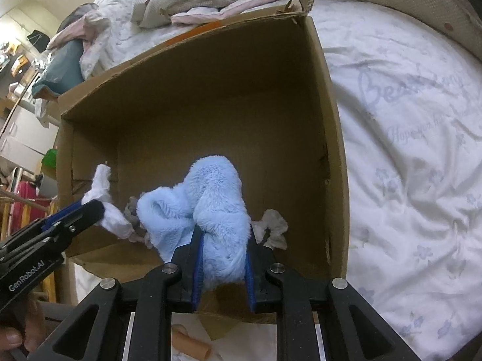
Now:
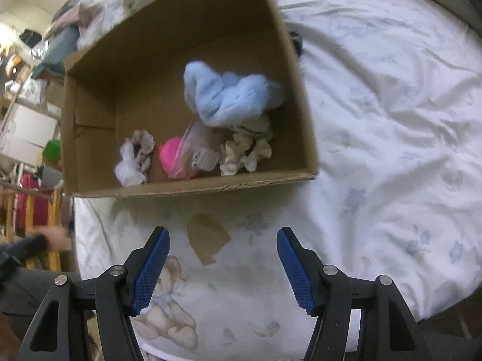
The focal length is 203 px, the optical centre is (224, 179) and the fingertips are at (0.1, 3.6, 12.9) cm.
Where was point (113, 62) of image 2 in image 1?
[115, 110]
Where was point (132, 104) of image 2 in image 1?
[136, 157]
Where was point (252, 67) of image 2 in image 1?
[278, 141]
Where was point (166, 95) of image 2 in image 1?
[173, 158]
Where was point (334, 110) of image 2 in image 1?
[358, 198]
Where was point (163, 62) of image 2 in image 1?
[172, 114]
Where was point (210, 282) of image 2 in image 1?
[217, 353]
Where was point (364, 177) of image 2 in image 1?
[375, 278]
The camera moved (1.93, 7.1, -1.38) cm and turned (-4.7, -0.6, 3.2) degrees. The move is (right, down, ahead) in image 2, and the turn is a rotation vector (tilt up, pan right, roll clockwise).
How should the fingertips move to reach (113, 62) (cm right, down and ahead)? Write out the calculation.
Match in image 1: (115, 110)
Lens distortion: too large to triangulate
Depth by eye ≈ 21.5 cm
Right of the camera ≈ -15.3 cm
Down from the camera ≈ -16.3 cm
From the fingertips = (right, down, depth) - fingertips = (-15.3, -16.3, 21.5) - (0.1, 3.6, 12.9) = (-15.4, -19.9, 8.6) cm
Is that point where the fingertips would close? no
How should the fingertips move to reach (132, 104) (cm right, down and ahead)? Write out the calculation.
Match in image 1: (136, 157)
Lens distortion: too large to triangulate
Depth by eye ≈ 27.4 cm
Right of the camera ≈ -14.1 cm
Down from the camera ≈ -11.6 cm
From the fingertips = (right, down, depth) - fingertips = (-14.1, -11.6, 27.4) - (0.1, 3.6, 12.9) = (-14.2, -15.2, 14.5) cm
Is that point where the fingertips would close? no
